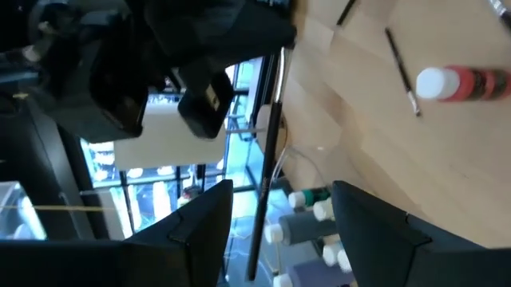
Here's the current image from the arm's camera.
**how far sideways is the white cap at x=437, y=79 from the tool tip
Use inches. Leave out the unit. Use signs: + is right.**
+5.6

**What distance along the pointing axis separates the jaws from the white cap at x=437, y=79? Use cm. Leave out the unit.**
12.9

